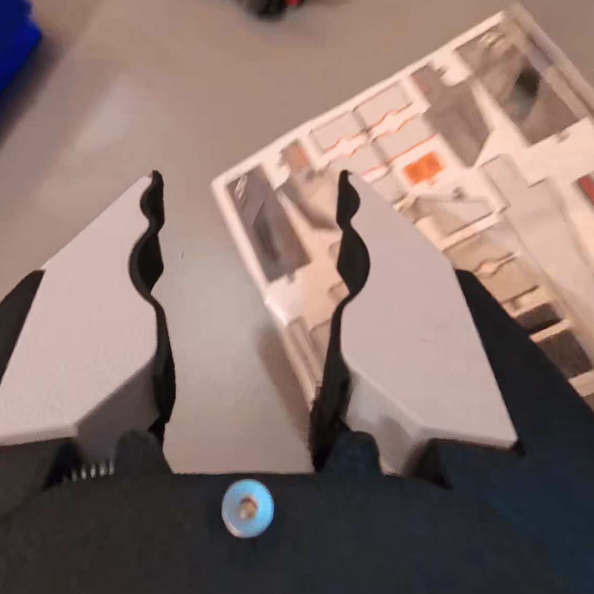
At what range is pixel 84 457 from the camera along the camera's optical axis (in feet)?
0.217

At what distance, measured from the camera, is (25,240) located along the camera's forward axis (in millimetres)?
230

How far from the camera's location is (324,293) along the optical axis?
0.194m

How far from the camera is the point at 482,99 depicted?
0.180 metres

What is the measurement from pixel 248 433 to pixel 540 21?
0.730 ft

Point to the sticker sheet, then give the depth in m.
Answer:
[507, 205], 0.179 m

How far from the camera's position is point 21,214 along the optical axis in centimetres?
23.2

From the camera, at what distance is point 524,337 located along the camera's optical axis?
83mm

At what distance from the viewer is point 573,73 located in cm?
17.3

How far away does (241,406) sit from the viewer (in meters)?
0.201

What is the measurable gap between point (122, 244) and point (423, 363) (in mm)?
68

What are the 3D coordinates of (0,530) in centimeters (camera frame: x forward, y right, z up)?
(5.0, -3.4, -2.6)

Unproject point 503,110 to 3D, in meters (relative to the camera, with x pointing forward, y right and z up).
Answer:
(0.179, 0.087, 0.083)
